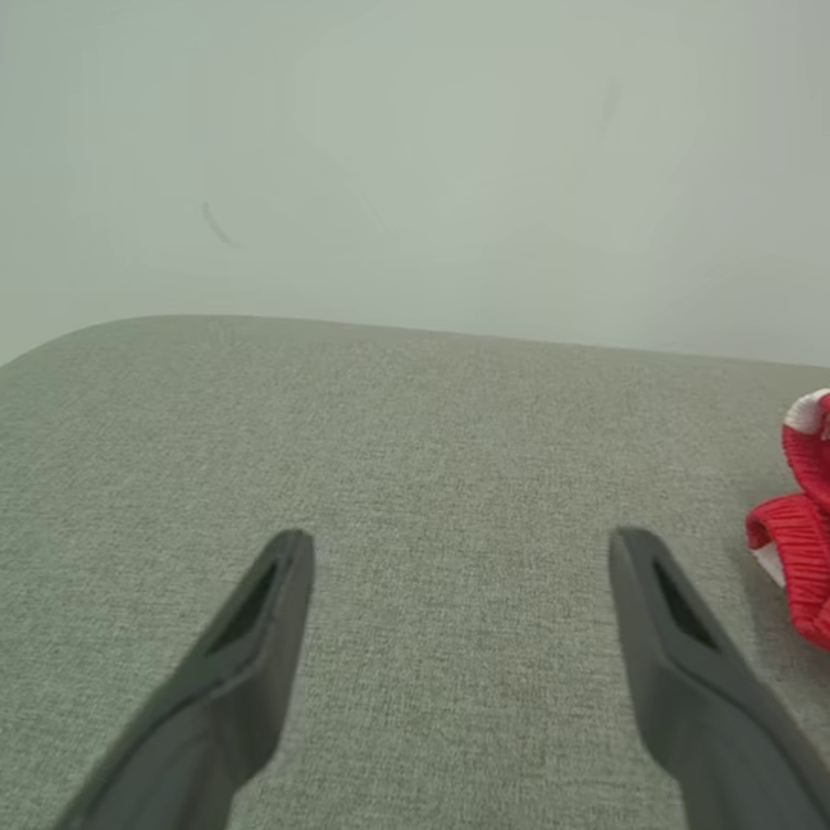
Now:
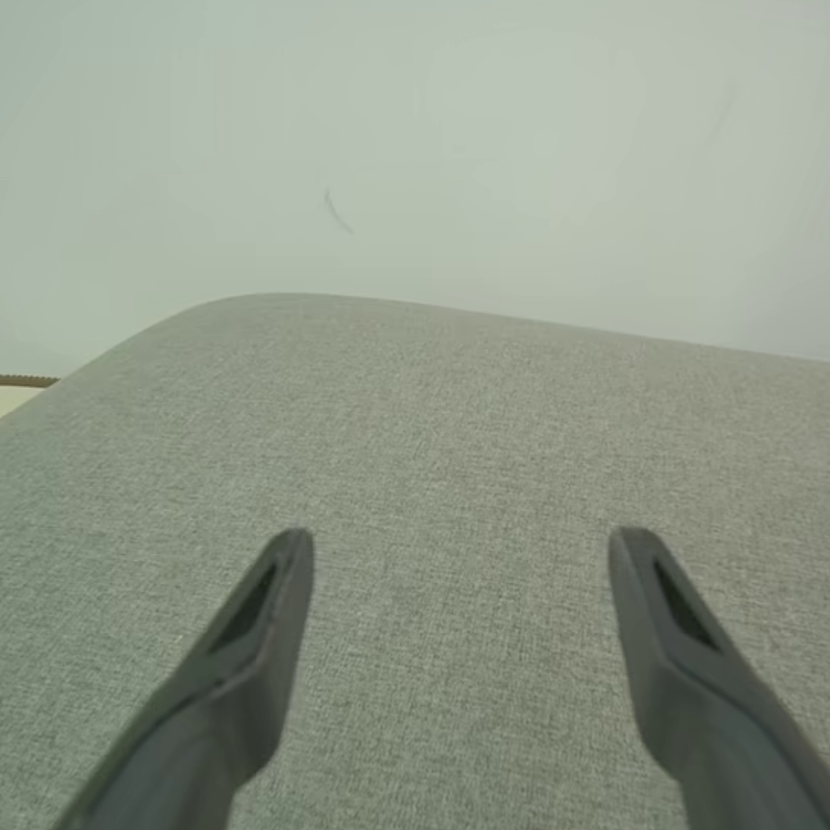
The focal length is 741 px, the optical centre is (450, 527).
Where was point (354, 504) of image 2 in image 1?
[210, 556]
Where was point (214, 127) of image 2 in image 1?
[75, 142]
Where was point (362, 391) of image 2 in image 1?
[228, 423]
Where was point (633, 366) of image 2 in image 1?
[522, 376]
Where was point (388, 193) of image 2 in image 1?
[267, 203]
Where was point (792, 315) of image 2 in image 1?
[689, 308]
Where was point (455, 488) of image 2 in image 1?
[323, 529]
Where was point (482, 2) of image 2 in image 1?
[348, 0]
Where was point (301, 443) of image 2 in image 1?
[155, 488]
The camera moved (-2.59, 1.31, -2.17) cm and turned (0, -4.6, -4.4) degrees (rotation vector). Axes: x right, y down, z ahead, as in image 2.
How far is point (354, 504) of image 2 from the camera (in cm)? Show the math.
In image 1: (210, 556)
Lens distortion: small
With the camera's turn undone = (210, 556) rotated by (0, 4.6, 4.4) degrees = (273, 540)
Disparity in x = 273 - 354 = -81 px
Pixels from centre = 273 - 450 = -177 px
Depth = (focal length * move right - pixels from centre * move ahead) / disparity = (741 * (-2.59) - (-177) * (-2.17)) / (-81) = (-1919.19 - 384.09) / (-81) = -2303.28 / (-81) = 28.4 cm
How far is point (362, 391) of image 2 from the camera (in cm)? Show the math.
In image 1: (228, 423)
Lens distortion: small
With the camera's turn undone = (228, 423) rotated by (0, 4.6, 4.4) degrees = (300, 411)
Disparity in x = 300 - 362 = -62 px
Pixels from centre = 300 - 450 = -150 px
Depth = (focal length * move right - pixels from centre * move ahead) / disparity = (741 * (-2.59) - (-150) * (-2.17)) / (-62) = (-1919.19 - 325.5) / (-62) = -2244.69 / (-62) = 36.2 cm
